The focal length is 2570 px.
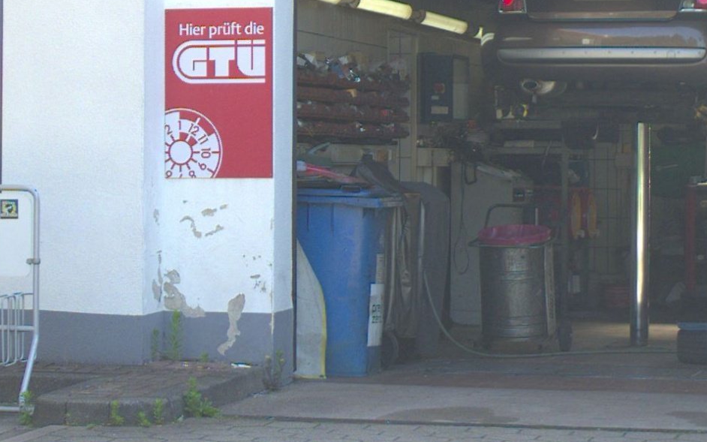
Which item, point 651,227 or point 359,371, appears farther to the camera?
point 651,227

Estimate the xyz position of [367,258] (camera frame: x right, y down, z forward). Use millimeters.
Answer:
(77, 207, 14323)

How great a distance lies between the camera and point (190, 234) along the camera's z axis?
13.8 meters

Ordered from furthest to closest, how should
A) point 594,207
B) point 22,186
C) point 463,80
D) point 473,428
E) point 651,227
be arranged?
point 651,227, point 594,207, point 463,80, point 22,186, point 473,428

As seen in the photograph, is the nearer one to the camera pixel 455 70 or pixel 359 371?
pixel 359 371

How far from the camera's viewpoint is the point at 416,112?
17105 millimetres

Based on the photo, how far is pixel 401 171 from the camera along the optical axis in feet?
55.7

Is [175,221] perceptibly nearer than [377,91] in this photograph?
Yes

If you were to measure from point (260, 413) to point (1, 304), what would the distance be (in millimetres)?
1813

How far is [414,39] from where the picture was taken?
18359mm

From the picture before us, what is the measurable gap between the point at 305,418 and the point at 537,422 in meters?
1.12

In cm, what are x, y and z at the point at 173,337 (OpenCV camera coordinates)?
(-95, 61, 1364)

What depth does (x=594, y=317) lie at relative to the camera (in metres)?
20.0

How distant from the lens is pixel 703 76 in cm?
1552

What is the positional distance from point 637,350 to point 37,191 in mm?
5559

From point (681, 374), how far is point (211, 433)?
153 inches

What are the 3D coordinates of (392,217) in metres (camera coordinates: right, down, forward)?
(0.22, -0.02, 14.32)

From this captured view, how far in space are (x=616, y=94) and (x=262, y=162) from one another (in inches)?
136

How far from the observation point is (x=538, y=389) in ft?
45.5

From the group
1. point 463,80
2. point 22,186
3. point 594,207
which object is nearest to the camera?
point 22,186

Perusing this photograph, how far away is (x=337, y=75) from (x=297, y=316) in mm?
1955

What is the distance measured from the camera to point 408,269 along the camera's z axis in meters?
14.8

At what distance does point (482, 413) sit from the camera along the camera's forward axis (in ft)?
41.9
